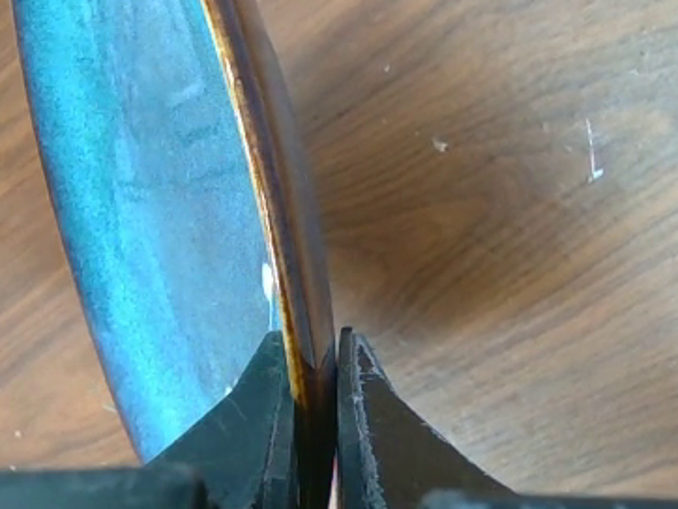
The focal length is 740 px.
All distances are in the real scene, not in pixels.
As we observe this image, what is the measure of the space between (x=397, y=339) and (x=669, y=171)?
12.9 cm

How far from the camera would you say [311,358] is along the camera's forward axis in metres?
0.111

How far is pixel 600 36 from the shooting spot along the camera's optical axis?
28.7 cm

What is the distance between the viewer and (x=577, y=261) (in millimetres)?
294

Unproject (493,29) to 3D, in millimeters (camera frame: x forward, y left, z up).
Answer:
(305, -63, 93)

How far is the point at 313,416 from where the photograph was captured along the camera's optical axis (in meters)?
0.111

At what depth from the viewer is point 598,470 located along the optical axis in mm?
293

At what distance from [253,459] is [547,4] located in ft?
0.864

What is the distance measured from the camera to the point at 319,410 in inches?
4.44

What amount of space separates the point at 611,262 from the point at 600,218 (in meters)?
0.018

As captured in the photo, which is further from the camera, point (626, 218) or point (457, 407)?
point (457, 407)

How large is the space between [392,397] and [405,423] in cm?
1.0

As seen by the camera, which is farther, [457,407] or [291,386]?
[457,407]

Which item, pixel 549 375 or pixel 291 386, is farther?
pixel 549 375

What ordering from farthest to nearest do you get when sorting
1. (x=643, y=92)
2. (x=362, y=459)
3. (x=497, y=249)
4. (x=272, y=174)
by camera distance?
(x=497, y=249)
(x=643, y=92)
(x=272, y=174)
(x=362, y=459)

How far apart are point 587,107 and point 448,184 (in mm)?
63

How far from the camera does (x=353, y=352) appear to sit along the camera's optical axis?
0.410 feet

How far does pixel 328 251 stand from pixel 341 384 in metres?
0.228

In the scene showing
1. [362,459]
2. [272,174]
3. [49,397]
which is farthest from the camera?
[49,397]

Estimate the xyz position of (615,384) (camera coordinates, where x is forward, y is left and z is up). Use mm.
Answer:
(289, -108, -51)

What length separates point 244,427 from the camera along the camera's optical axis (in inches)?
3.64

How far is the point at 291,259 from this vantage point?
108mm

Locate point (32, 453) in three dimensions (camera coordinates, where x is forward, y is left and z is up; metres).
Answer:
(0.422, 0.178, -0.116)
